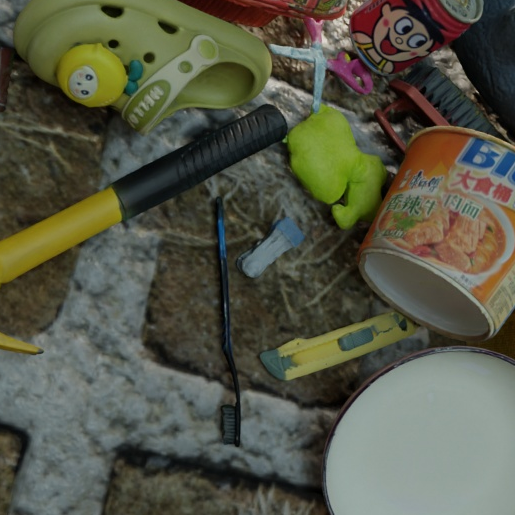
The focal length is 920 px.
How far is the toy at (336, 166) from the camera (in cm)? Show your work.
Edges: (296, 124), (373, 216)
Real span ≈ 9.7 cm
Apparent span = √((373 − 296)² + (216 − 124)²) = 120 px
Depth = focal length × real span / apparent span = 920 × 9.7 / 120 = 74.4 cm
